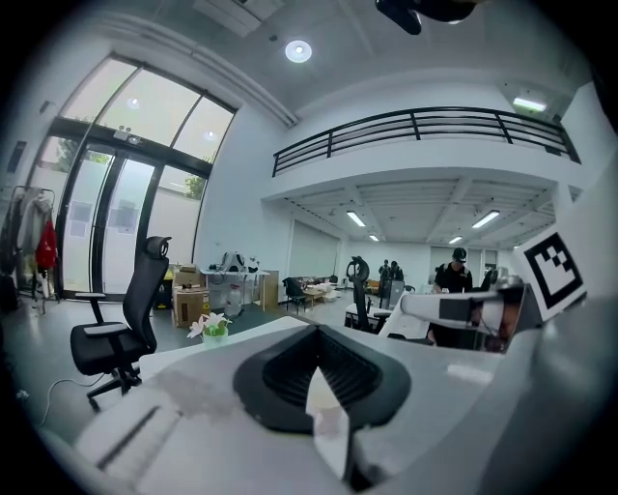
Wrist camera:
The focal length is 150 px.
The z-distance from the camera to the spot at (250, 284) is 2.661 metres.
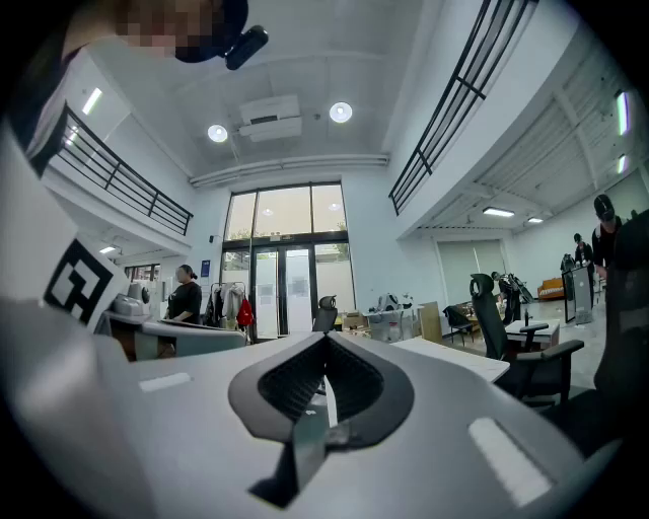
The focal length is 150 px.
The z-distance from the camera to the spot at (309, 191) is 4.229 metres.
